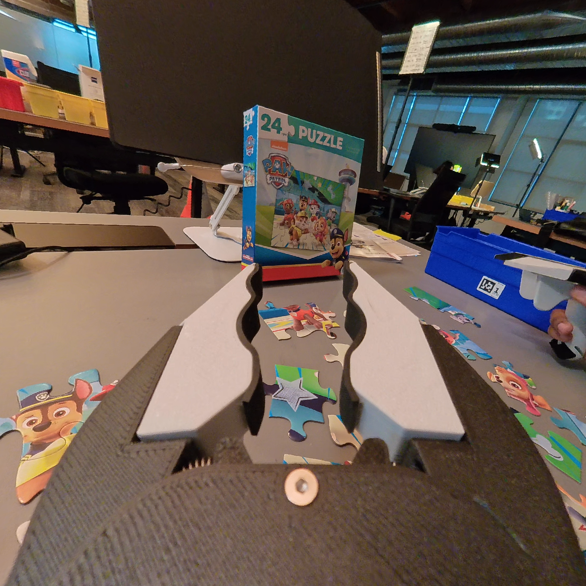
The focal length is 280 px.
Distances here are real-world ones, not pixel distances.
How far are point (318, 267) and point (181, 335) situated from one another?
364 mm

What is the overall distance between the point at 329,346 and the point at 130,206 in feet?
10.44

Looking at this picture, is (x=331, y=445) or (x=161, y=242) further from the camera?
(x=161, y=242)

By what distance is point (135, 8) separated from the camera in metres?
0.31

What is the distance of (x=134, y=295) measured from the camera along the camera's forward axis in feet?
1.05

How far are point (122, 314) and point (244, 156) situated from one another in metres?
0.24

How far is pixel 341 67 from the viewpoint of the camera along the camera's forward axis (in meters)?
0.47

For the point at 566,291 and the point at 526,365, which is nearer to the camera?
the point at 566,291

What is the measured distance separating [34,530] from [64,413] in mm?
174

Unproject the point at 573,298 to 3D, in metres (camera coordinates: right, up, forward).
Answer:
(0.335, -0.006, 0.316)

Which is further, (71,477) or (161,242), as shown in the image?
(161,242)

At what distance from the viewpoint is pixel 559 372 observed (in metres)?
0.35

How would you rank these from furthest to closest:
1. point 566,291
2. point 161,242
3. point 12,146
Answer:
point 12,146
point 161,242
point 566,291

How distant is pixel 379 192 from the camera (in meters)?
2.43

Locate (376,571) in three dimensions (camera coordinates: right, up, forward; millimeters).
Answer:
(12, -41, 40)

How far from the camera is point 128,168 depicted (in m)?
2.02

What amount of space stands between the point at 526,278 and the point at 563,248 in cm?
150.1

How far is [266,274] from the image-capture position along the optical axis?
393 mm

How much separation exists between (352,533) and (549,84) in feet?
23.88

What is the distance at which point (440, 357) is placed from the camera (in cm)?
8.0

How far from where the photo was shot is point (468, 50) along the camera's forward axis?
4494 millimetres

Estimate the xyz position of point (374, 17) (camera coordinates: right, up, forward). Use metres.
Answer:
(1.362, 4.557, 4.631)

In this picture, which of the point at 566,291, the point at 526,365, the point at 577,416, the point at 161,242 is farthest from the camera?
the point at 161,242
